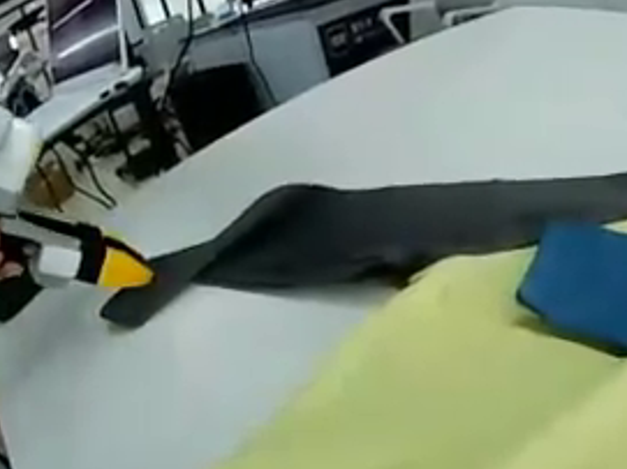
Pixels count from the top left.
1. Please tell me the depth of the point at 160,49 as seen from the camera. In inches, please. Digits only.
125.3
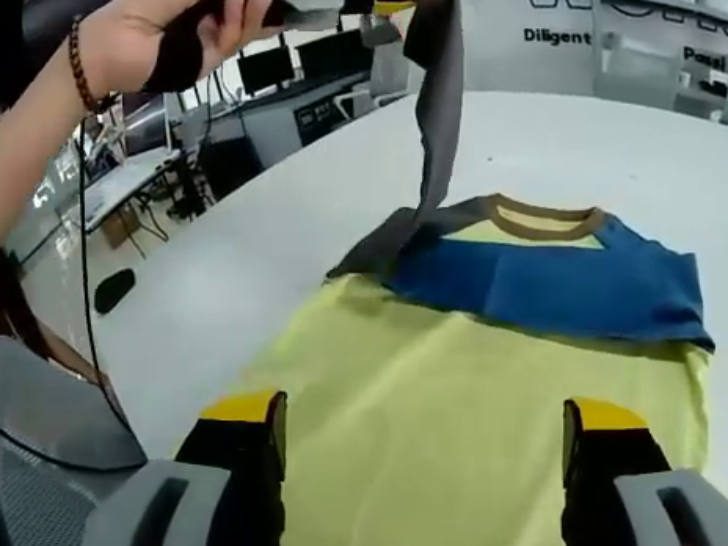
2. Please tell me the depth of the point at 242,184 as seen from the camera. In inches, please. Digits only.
100.9
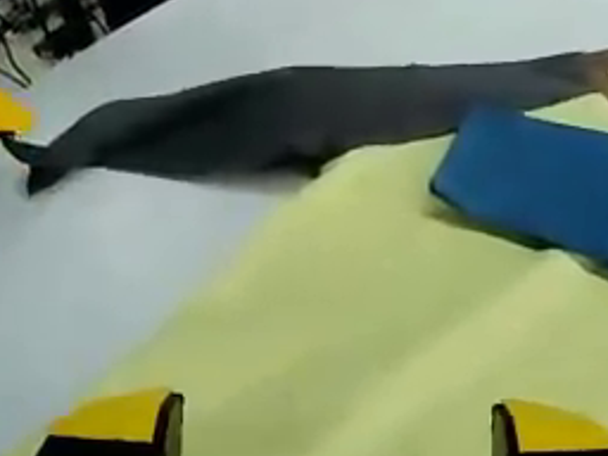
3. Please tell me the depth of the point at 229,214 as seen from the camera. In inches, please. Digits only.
11.0
